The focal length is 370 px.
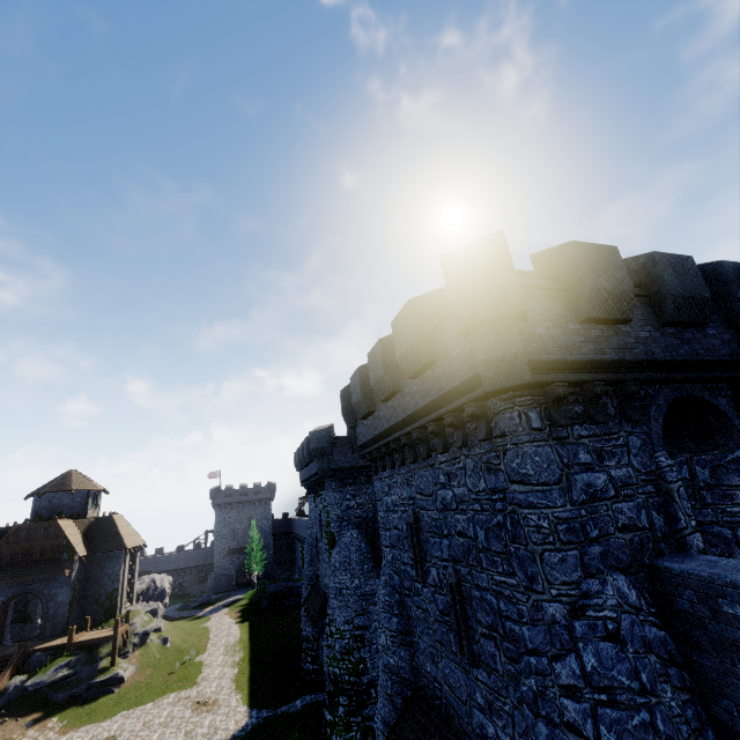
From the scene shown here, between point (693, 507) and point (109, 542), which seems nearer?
point (693, 507)

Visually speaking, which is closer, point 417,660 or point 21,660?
point 417,660

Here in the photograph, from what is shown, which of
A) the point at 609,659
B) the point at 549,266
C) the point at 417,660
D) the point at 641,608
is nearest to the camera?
the point at 609,659

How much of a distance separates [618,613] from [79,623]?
44.2 metres

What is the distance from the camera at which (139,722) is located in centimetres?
2362

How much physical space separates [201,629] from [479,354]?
163 feet

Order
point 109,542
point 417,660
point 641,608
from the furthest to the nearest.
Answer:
point 109,542, point 417,660, point 641,608

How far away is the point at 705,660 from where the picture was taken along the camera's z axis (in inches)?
237

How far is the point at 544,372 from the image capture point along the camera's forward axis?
293 inches

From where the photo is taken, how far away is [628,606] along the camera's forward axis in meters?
6.26

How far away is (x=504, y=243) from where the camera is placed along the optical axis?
7.43 metres

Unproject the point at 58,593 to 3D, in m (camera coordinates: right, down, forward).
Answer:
(-26.03, 18.69, 30.91)

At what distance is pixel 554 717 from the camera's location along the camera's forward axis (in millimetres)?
6027

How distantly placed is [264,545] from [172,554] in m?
15.8

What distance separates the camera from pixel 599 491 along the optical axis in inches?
286

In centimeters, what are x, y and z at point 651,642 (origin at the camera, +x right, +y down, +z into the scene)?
(454, 439, 596)

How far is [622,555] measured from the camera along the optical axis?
693cm

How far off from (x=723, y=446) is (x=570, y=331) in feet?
18.5

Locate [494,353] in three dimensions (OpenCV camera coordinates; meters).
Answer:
(2.46, -0.33, 7.32)

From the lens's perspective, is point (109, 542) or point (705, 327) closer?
point (705, 327)

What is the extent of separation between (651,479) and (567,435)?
2148 mm

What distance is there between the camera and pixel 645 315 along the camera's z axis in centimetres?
882

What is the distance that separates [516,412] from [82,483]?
45.3 meters
